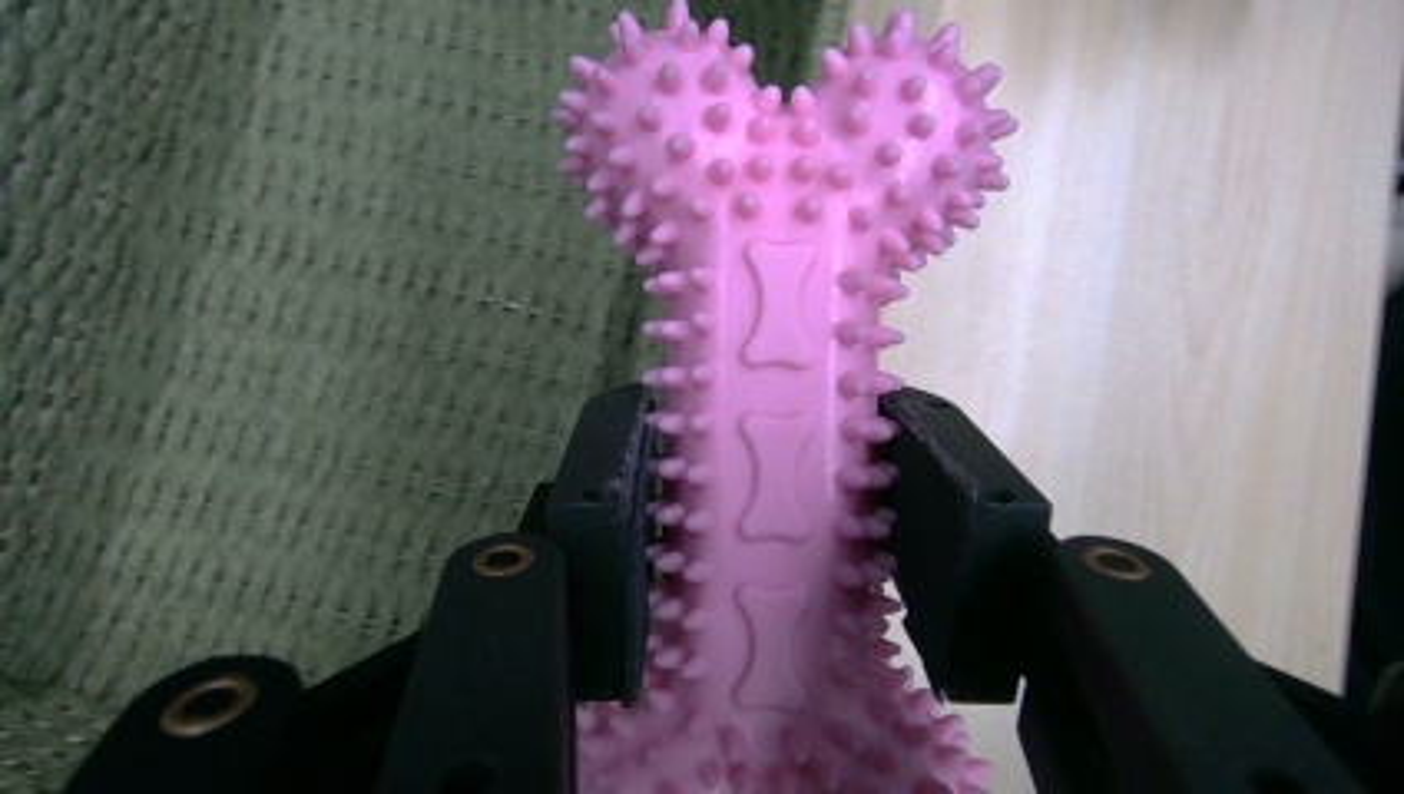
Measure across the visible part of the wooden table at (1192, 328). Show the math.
Real size ≈ 18.8 cm
Opposite edges: (900, 304), (1372, 344)
Size in pixels = √((1372 - 900)² + (344 - 304)²) = 474 px
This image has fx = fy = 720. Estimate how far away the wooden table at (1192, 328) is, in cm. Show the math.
Distance from the camera = focal length · real size / size in pixels = 720 · 18.8 / 474 = 28.6 cm
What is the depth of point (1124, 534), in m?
0.276
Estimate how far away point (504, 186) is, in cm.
28.5
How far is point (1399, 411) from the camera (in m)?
0.280
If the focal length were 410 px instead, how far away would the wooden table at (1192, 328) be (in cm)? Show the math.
Distance from the camera = focal length · real size / size in pixels = 410 · 18.8 / 474 = 16.3 cm
